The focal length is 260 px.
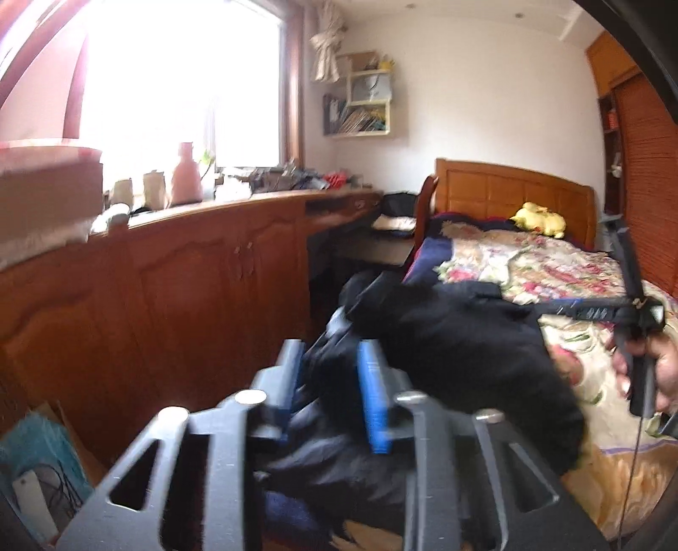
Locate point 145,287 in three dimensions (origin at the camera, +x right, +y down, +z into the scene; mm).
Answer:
(-406, 5, 465)

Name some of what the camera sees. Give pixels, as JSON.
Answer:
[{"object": "black garment", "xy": [466, 348]}]

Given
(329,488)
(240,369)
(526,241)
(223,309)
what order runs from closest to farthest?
(329,488) → (223,309) → (240,369) → (526,241)

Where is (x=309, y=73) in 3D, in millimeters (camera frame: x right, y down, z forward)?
(-165, -1545, 1451)

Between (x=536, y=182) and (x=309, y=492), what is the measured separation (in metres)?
2.24

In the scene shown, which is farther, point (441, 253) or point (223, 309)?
point (441, 253)

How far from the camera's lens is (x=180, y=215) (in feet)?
1.69

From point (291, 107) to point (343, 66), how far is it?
74.7 cm

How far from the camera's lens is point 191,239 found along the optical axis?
0.56 m

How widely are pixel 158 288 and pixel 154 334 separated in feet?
0.35

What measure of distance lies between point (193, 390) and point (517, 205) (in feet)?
7.14

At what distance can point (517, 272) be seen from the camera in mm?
816

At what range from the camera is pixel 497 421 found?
0.197ft

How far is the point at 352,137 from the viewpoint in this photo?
6.253 feet

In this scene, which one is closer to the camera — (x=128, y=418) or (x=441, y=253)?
(x=128, y=418)

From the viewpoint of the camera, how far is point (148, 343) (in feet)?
1.58

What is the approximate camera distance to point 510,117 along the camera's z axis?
1.38 metres

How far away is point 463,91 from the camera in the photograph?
1.47m
